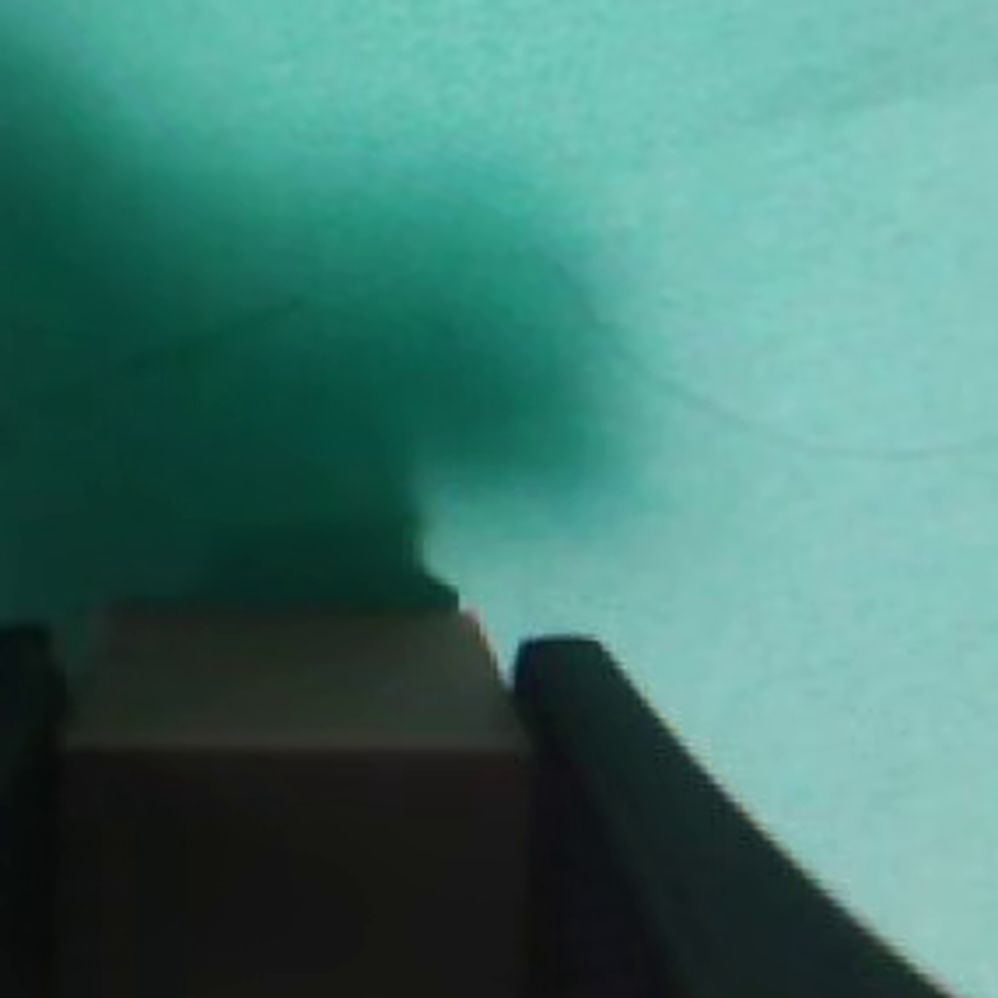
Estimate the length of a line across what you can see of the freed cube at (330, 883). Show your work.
True span ≈ 2.8 cm
Endpoints: (60, 879), (522, 886)
Span in the image = √((522 - 60)² + (886 - 879)²) = 462 px
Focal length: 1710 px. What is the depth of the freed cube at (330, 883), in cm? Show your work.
Depth = focal length × true span / span in the image = 1710 × 2.8 / 462 = 10.4 cm
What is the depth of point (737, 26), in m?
0.139
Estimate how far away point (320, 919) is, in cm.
10.4
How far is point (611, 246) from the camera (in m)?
0.139
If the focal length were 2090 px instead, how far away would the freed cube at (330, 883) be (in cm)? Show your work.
Depth = focal length × true span / span in the image = 2090 × 2.8 / 462 = 12.7 cm
